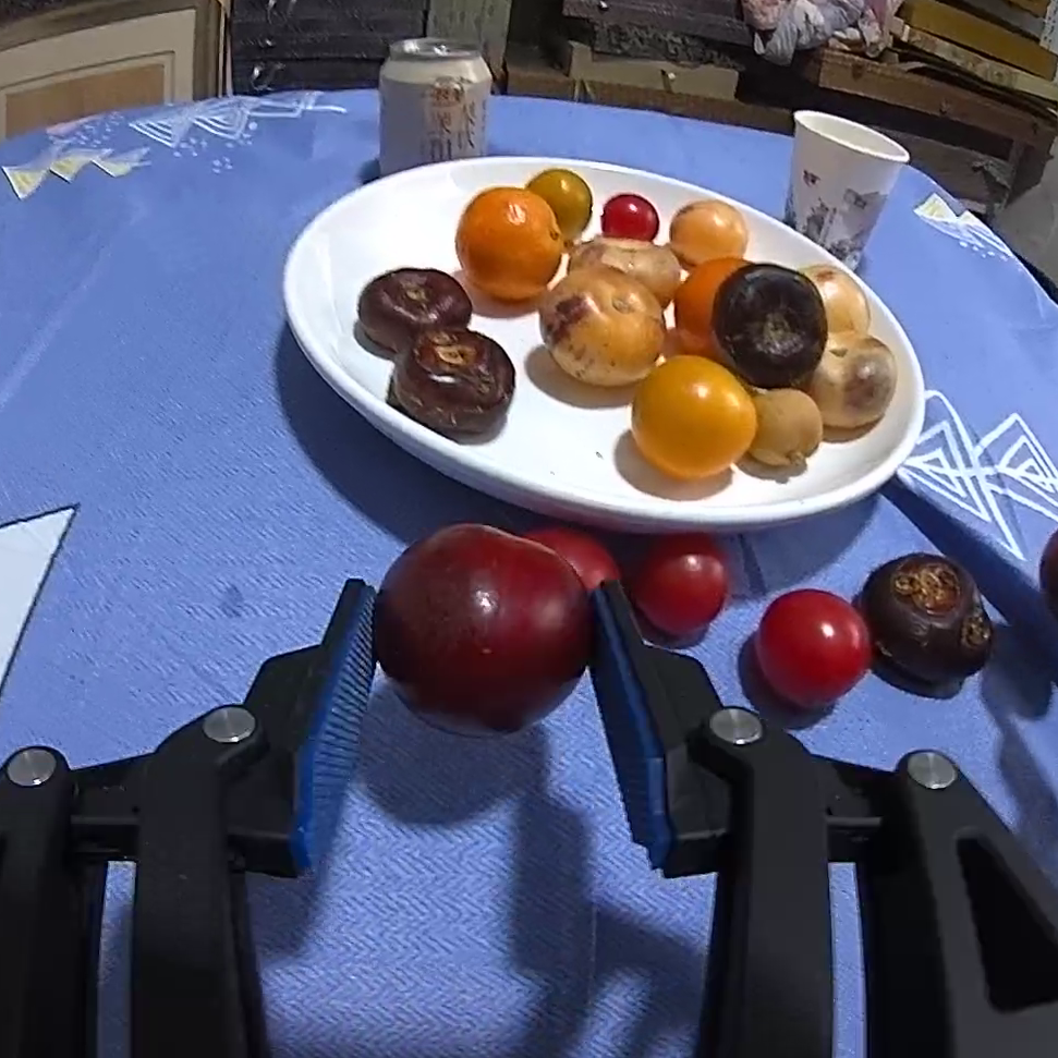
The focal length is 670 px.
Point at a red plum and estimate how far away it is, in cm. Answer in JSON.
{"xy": [485, 628], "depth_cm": 10.1}
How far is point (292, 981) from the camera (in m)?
0.103
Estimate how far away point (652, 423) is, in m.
0.192
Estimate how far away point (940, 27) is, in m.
0.953
